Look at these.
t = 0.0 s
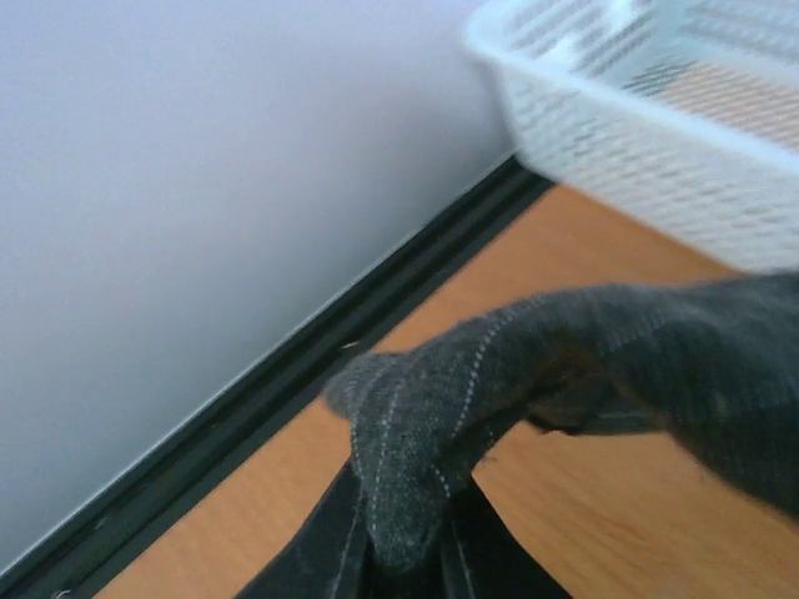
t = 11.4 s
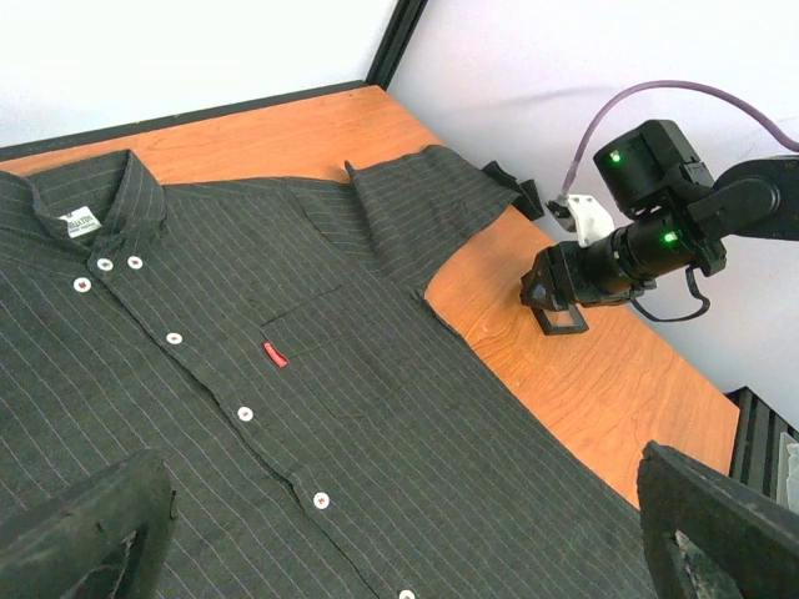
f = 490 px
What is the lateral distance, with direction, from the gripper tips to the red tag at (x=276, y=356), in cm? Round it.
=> left by 10
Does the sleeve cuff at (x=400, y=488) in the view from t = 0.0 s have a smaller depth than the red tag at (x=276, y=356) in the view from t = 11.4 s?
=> Yes.
